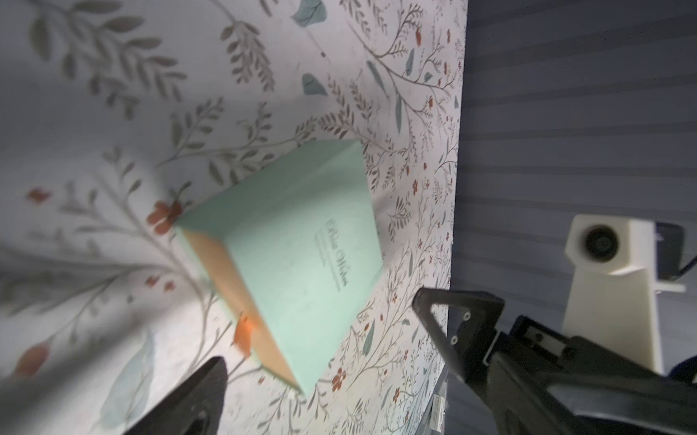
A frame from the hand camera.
Euclidean distance pixel (x=156, y=159) to pixel (x=608, y=262) (mm): 227
Euclidean distance pixel (x=481, y=227) to pixel (x=74, y=382) (mm): 553
Euclidean distance pixel (x=443, y=381) to pixel (x=528, y=124) (mm): 518
camera depth of pixel (x=608, y=262) (mm): 147
